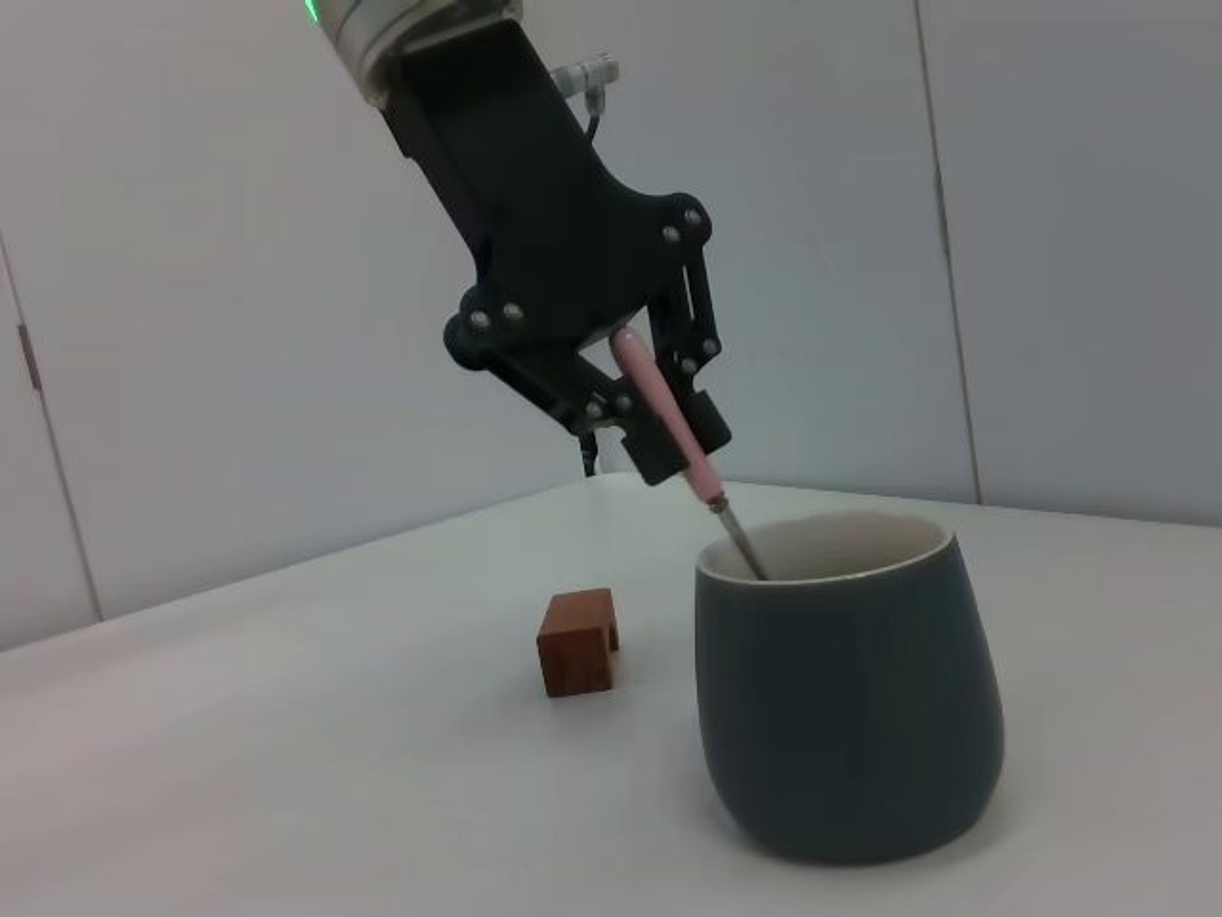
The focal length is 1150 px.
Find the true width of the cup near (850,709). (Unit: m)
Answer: 0.094
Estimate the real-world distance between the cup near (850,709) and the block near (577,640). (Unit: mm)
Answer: 217
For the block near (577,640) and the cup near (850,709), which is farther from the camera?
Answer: block
